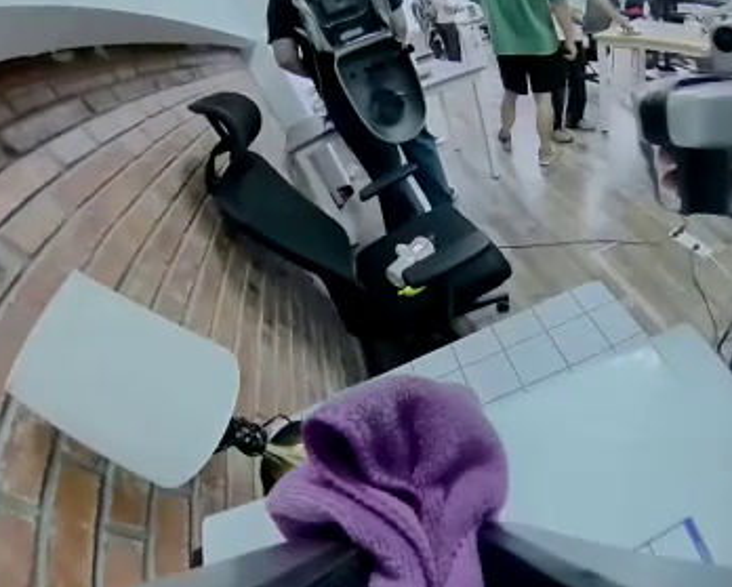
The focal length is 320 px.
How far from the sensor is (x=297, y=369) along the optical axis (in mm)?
791

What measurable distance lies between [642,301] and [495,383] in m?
1.18

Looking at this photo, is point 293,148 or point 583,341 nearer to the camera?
point 583,341

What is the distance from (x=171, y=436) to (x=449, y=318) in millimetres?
813

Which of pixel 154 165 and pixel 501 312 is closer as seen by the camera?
pixel 154 165

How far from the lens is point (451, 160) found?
8.201ft

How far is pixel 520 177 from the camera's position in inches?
78.24

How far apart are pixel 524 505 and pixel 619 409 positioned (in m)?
0.06

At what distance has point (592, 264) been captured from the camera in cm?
128.3

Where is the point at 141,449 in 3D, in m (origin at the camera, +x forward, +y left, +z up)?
(0.224, 0.194, -0.119)

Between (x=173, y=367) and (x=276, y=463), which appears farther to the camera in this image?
(x=276, y=463)

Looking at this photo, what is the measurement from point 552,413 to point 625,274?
151.0 centimetres

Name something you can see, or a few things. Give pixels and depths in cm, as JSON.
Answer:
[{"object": "cloth", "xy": [419, 558], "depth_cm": 6.6}]

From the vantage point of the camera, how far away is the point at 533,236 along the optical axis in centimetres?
156.1

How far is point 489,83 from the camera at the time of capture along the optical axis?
3.11 m

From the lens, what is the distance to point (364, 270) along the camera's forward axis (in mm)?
1186

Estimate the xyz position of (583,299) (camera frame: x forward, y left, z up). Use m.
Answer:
(0.412, -0.321, 0.004)

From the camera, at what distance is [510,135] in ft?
7.76
